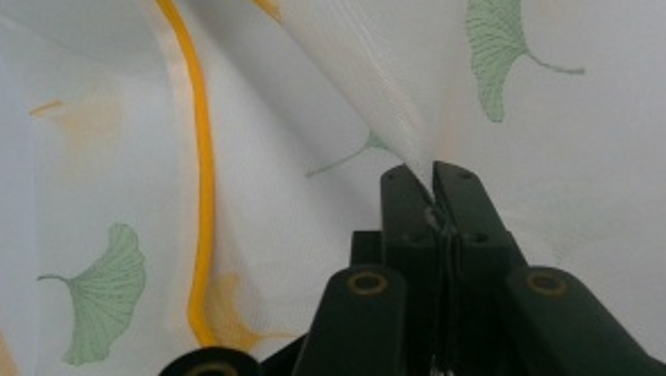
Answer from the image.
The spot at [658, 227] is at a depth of 18 cm.
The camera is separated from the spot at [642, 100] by 19 cm.
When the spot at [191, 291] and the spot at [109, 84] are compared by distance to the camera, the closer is the spot at [191, 291].
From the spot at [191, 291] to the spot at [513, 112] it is 15 cm.
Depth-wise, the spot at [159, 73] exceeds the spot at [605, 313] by 18 cm.
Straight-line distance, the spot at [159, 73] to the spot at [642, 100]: 22 cm.
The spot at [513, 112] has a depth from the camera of 20 cm.
